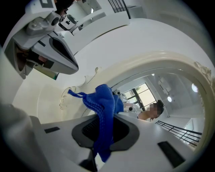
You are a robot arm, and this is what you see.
A string stretched from the spot at (81, 111) to the cloth at (103, 110) would measure 11.5cm.
Comparing how far the spot at (81, 111) and the cloth at (103, 110) are from the camera, the nearer is the cloth at (103, 110).
The Euclidean distance from the spot at (61, 108) to the spot at (101, 112) measures 27.1cm.
The distance between the lens and the spot at (131, 44) is 15.9cm.
The spot at (131, 44) and the spot at (65, 98) sit about 38.9cm from each other.
The spot at (101, 112) has a depth from the camera of 8.6cm.
